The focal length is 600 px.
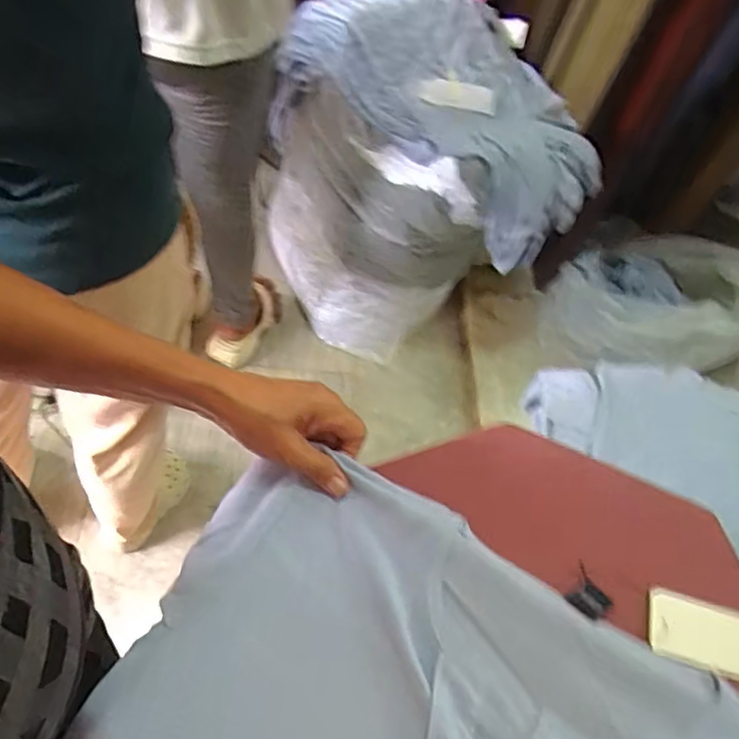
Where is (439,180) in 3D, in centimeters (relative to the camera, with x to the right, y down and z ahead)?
(12.9, -35.1, 120.3)

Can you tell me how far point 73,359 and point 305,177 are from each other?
1208mm

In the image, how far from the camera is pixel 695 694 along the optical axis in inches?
15.61

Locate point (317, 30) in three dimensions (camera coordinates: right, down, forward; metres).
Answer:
(-0.106, -0.651, 1.248)

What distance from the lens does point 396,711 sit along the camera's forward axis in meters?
0.366

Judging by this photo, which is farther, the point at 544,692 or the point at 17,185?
the point at 17,185

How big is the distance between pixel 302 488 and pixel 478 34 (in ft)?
3.868

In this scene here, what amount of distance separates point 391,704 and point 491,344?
1348 mm

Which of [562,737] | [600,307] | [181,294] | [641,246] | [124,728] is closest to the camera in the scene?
[124,728]

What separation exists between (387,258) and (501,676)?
3.760ft

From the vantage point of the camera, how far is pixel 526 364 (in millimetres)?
1605

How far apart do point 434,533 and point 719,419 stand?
529 mm

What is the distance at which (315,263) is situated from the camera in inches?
60.29

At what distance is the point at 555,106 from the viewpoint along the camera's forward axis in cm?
132.0

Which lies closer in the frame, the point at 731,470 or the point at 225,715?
the point at 225,715

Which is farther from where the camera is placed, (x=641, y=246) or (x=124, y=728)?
(x=641, y=246)

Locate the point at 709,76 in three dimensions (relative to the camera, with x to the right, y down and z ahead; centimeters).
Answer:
(71.6, -60.9, 139.5)

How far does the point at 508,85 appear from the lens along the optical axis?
1.263 metres

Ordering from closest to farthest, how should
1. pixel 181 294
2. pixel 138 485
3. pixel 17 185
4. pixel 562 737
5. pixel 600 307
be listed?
1. pixel 562 737
2. pixel 17 185
3. pixel 181 294
4. pixel 138 485
5. pixel 600 307

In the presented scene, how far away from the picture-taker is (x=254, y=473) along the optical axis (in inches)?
17.46

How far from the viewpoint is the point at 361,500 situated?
1.467ft

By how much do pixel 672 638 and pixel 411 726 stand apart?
202 millimetres

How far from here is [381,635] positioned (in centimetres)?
39.0
